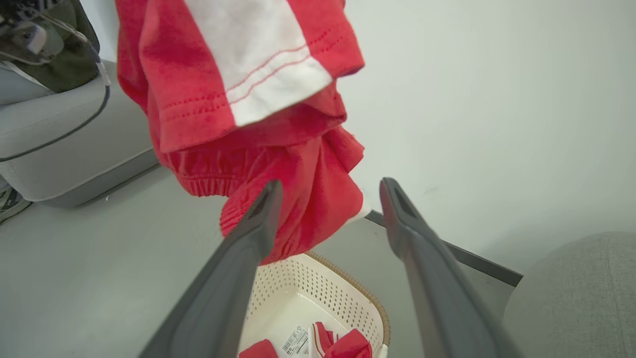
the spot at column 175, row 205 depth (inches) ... 32.4
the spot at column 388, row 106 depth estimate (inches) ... 20.7
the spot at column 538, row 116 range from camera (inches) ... 14.8
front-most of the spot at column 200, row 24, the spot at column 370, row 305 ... spot at column 200, row 24
